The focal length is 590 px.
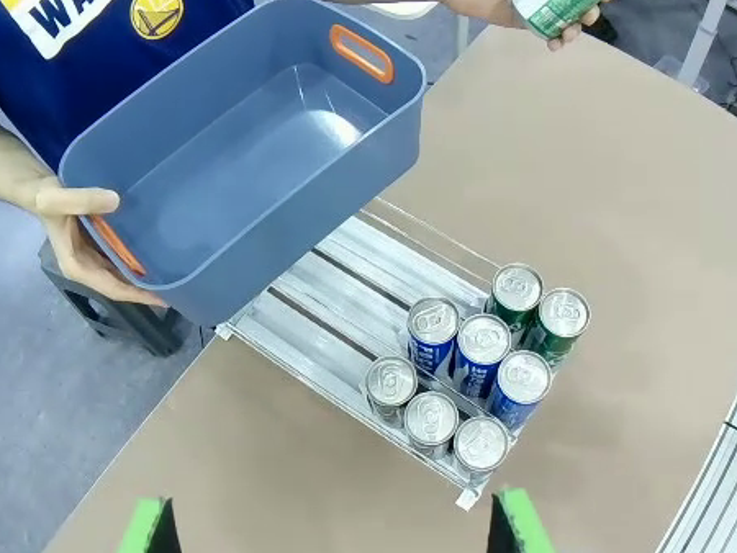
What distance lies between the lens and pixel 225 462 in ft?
2.173

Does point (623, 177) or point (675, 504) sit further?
point (623, 177)

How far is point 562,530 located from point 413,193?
47.1 centimetres

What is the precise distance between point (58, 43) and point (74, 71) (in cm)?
4.1

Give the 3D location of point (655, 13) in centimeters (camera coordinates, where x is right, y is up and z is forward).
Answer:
(124.7, 115.0, 217.6)

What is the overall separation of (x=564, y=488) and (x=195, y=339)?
1306 mm

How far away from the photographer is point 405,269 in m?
0.744

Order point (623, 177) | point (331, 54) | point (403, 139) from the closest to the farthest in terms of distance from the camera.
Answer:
point (403, 139)
point (331, 54)
point (623, 177)

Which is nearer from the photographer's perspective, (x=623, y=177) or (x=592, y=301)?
(x=592, y=301)

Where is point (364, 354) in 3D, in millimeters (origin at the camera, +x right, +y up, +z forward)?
(-5, -93, 705)

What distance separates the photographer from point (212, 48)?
511 mm

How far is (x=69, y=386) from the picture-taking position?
1659 millimetres

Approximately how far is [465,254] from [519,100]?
0.284 meters

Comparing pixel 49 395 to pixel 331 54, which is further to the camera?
pixel 49 395

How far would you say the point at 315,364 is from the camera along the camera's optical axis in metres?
0.702

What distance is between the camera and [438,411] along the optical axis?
545 millimetres

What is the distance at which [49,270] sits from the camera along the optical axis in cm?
136.6

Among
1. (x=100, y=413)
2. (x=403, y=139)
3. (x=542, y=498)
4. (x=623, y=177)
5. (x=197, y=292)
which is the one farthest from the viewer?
(x=100, y=413)

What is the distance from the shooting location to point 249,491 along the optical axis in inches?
25.42

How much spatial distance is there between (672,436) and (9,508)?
1.782 m

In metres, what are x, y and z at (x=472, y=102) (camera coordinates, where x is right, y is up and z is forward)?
(0.158, 0.265, 0.860)

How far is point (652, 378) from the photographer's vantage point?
66.1cm

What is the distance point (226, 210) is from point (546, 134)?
50.4cm
